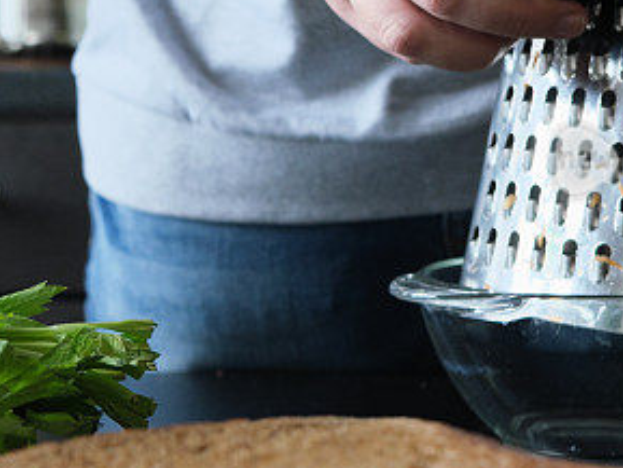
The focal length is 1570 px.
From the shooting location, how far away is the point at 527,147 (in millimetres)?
696

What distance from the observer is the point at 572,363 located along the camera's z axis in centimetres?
64

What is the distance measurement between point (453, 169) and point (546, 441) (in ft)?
1.35

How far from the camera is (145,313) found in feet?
3.57

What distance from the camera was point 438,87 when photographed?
1.03 meters

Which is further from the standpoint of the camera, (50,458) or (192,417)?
(192,417)

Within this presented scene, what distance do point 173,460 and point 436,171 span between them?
61 cm

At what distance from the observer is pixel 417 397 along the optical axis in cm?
83

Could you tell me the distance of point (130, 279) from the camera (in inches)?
43.5

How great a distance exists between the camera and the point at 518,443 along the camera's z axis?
67cm

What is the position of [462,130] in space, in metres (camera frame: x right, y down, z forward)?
(0.10, -0.07, 1.04)

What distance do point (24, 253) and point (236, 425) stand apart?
4.26ft

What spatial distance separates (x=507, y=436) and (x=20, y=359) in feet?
0.70

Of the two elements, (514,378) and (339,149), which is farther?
(339,149)

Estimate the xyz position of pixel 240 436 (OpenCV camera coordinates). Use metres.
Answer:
(-0.02, 0.06, 0.49)

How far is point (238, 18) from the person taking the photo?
1.05 meters

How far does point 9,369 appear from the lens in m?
0.60

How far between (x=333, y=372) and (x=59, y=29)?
1.31 metres

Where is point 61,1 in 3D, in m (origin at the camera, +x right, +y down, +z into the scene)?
(-0.35, -0.32, 2.15)

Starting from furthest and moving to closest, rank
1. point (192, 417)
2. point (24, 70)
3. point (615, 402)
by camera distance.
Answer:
1. point (24, 70)
2. point (192, 417)
3. point (615, 402)

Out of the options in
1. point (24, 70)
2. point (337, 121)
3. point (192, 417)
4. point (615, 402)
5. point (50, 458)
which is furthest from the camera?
point (24, 70)

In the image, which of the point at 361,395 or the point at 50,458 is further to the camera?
the point at 361,395
